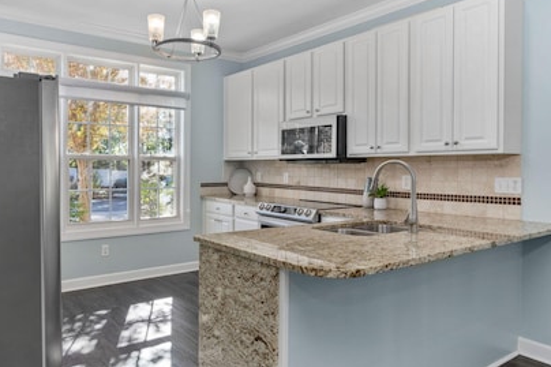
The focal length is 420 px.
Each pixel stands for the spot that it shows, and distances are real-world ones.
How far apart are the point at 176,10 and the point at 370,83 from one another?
6.09 feet

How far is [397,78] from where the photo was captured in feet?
11.3

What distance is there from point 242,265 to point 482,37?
231cm

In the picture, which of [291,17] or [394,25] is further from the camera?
[291,17]

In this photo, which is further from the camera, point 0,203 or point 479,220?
point 479,220

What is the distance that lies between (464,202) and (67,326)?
125 inches

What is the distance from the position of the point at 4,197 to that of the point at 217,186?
3.23 meters

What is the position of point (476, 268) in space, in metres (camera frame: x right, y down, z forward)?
(1.14, 0.49, 2.63)

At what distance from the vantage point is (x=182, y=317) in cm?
340

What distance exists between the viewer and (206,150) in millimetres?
5053

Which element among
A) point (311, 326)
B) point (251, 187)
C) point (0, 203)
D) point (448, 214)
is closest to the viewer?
point (311, 326)

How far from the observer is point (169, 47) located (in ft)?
15.5

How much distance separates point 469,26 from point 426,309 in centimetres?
194

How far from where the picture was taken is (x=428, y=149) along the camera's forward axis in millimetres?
3272

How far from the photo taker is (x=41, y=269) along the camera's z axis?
2154 mm

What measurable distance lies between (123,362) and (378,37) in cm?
310

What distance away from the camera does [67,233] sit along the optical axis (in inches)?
155

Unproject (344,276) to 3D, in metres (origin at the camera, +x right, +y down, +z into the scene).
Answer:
(0.22, 0.30, 1.42)

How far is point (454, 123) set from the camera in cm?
312

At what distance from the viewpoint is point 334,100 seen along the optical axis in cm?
392

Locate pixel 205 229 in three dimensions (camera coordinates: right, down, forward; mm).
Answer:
(-872, 566, 5028)

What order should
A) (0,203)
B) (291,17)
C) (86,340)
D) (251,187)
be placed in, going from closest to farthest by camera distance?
(0,203) < (86,340) < (291,17) < (251,187)

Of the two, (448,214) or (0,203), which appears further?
(448,214)
